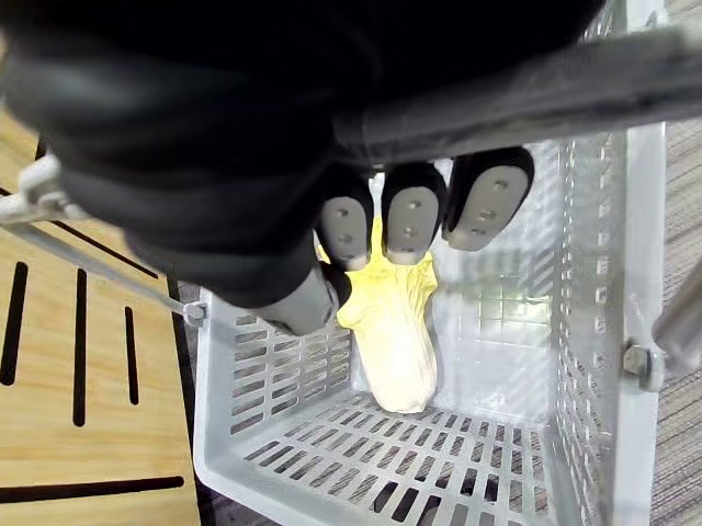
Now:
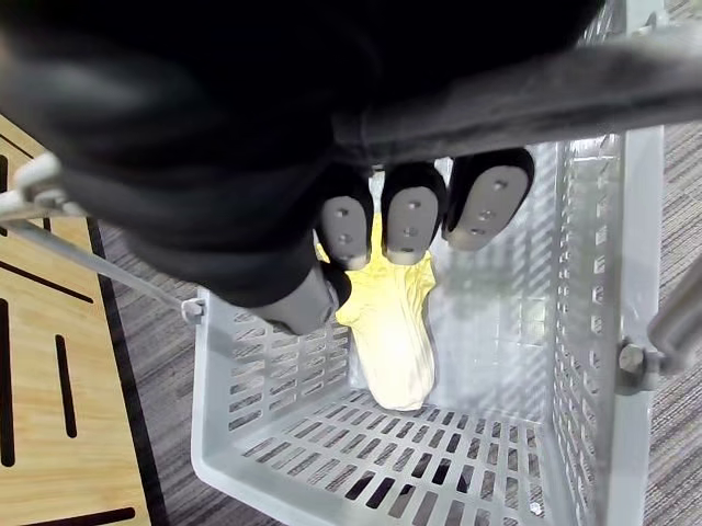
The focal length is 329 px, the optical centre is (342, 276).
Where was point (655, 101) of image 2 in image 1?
on the gripper
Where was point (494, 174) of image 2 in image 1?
on the gripper
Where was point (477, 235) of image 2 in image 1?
on the gripper
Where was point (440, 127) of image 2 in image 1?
on the gripper
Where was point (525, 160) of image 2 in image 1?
on the gripper
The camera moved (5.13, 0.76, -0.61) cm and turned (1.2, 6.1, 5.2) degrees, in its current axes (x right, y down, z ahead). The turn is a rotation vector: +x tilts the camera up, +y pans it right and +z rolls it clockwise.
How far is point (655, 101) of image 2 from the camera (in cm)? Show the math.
Same point in image 1: it moves with the camera, so can't triangulate
Depth by eye ≈ 4.4 cm
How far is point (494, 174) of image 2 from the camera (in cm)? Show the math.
Same point in image 1: it moves with the camera, so can't triangulate
Depth by eye ≈ 7.7 cm
